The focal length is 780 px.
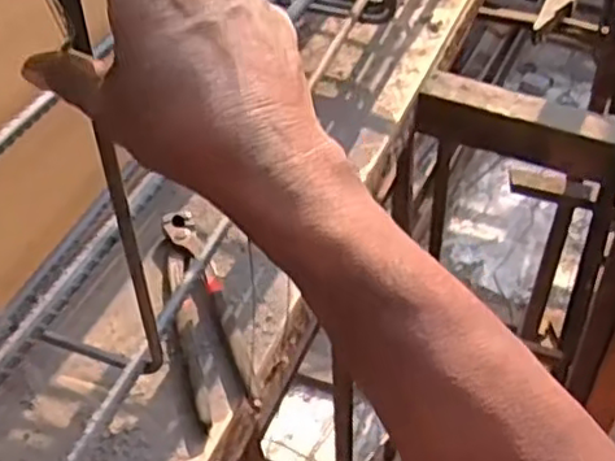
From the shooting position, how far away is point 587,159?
0.85 meters

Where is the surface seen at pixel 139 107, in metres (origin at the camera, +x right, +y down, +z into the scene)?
(-0.064, -0.047, 0.319)

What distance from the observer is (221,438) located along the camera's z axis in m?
0.59

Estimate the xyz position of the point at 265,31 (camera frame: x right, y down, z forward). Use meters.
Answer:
(-0.016, -0.082, 0.334)

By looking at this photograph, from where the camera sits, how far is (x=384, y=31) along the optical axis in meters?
0.98

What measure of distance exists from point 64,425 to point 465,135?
55.0 centimetres

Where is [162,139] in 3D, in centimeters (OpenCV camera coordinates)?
(-5.5, -3.5, 32.0)

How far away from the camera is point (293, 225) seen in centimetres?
31.3

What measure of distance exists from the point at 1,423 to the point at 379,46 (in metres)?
0.60

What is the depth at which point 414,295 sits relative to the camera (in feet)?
1.04

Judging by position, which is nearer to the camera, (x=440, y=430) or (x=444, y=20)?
(x=440, y=430)

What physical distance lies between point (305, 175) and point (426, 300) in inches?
2.78

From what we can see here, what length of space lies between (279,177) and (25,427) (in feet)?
1.26

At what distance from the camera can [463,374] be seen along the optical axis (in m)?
0.31

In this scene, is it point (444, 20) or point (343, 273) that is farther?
point (444, 20)

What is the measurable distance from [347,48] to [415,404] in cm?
68.2

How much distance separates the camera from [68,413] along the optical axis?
60.5 centimetres

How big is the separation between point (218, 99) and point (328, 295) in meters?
0.09

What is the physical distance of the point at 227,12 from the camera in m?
0.32

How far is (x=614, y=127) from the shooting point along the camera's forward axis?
2.719 feet
